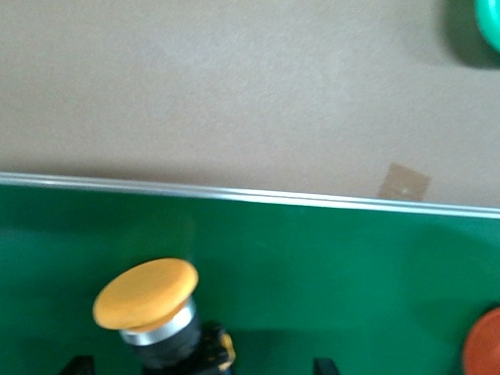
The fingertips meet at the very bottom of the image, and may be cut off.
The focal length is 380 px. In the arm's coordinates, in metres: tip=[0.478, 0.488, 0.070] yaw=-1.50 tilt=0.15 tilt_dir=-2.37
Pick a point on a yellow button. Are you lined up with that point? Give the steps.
Yellow button: pixel (173, 363)
Where the gripper would land: (207, 369)
Error right in the image ≈ -0.015 m
Error up in the image ≈ 0.005 m
Image right, in the arm's axes = (cos(yaw), sin(yaw)) = (cos(-1.50), sin(-1.50)) = (0.071, -0.997)
Image up, in the arm's axes = (-sin(yaw), cos(yaw)) = (0.997, 0.071)
Move = error right × image right + error up × image up = -0.015 × (0.071, -0.997) + 0.005 × (0.997, 0.071) = (0.004, 0.015) m
Target = tip + move = (0.478, 0.488) + (0.004, 0.015) = (0.482, 0.503) m
Distance to move = √(0.004² + 0.015²) = 0.016 m
Lined up (within 0.02 m)? 0.016 < 0.02, so yes
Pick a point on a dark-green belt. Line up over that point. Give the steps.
Dark-green belt: pixel (12, 278)
Where the gripper would land: (207, 369)
Error right in the image ≈ -0.078 m
Error up in the image ≈ 0.043 m
Image right, in the arm's axes = (cos(yaw), sin(yaw)) = (cos(-1.50), sin(-1.50)) = (0.071, -0.997)
Image up, in the arm's axes = (-sin(yaw), cos(yaw)) = (0.997, 0.071)
Move = error right × image right + error up × image up = -0.078 × (0.071, -0.997) + 0.043 × (0.997, 0.071) = (0.037, 0.081) m
Target = tip + move = (0.478, 0.488) + (0.037, 0.081) = (0.515, 0.569) m
Distance to move = √(0.037² + 0.081²) = 0.089 m
Lined up to begin with (within 0.02 m)? 0.089 ≥ 0.02, so no
